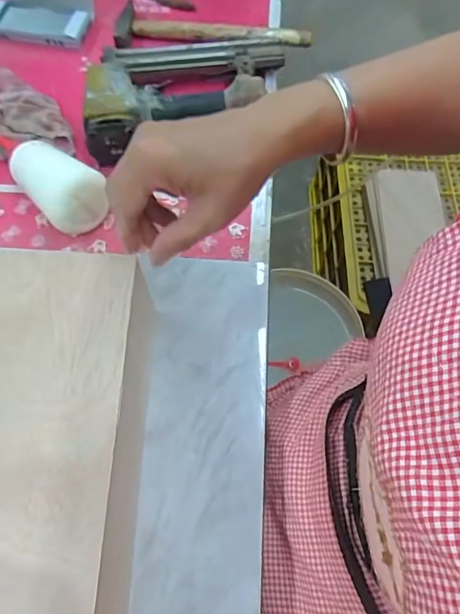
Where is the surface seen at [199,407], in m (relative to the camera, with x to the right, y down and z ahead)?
(-0.025, 0.084, 0.374)

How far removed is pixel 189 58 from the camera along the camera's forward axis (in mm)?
540

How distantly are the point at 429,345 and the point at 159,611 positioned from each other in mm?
268

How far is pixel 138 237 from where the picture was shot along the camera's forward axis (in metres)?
0.333

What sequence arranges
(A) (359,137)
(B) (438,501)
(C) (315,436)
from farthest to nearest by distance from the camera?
(C) (315,436) > (A) (359,137) > (B) (438,501)

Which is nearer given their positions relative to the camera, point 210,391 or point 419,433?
point 419,433

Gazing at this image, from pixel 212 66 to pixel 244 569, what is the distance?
20.47 inches

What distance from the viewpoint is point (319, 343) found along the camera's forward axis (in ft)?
3.953

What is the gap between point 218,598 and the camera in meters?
0.316

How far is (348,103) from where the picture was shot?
306 millimetres

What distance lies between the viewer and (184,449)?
14.13 inches

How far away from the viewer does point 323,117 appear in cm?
29.6

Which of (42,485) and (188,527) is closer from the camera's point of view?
(42,485)

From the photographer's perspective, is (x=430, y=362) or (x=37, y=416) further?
(x=37, y=416)

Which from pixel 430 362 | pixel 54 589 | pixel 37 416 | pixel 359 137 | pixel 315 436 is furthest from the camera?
pixel 315 436

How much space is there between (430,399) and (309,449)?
0.204 m

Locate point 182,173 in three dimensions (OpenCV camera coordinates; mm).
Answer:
(-29, -83, 287)

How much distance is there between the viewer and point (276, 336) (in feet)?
3.907

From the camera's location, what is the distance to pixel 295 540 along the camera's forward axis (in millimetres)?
343

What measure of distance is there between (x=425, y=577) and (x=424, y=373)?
8.0 centimetres

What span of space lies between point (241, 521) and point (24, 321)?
0.215 meters

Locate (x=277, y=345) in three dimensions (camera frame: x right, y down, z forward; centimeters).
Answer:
(13.0, 10.2, 119.3)

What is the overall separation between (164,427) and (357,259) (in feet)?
2.109
